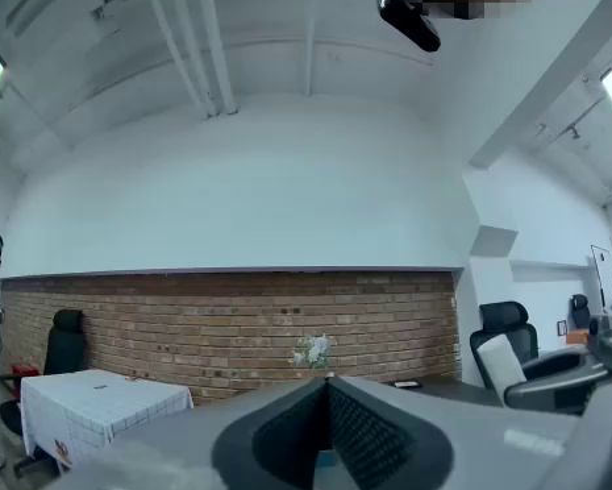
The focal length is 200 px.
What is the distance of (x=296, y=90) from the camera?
1.64m

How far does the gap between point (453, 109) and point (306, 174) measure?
122.6cm

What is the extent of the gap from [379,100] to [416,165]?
2.892 feet

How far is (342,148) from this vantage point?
1340 mm

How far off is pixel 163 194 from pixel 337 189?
3.710 ft

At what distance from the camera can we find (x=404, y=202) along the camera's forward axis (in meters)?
1.17

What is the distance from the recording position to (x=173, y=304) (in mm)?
1030

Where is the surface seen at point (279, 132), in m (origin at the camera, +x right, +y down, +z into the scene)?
(-0.198, -0.834, 1.396)

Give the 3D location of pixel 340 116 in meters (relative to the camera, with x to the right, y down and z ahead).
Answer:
(0.264, -1.059, 1.500)

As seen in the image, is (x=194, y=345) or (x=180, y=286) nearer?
(x=194, y=345)

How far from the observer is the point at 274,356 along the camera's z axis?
0.93 metres

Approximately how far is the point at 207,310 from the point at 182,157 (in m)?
1.11

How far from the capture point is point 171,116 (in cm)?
155.4

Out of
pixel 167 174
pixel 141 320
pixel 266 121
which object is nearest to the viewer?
pixel 141 320

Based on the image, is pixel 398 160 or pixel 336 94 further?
pixel 336 94

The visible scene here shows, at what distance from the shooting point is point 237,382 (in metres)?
0.87

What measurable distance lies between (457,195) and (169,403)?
200.1 centimetres

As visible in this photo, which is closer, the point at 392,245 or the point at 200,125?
the point at 392,245

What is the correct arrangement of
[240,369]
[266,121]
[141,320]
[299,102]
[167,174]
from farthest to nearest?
1. [299,102]
2. [266,121]
3. [167,174]
4. [141,320]
5. [240,369]

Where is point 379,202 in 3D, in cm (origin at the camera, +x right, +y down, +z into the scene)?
(44.4, -26.8, 116.3)

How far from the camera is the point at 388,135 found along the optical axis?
1434 mm

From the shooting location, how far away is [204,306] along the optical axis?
1.03 metres

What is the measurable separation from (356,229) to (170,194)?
1195mm
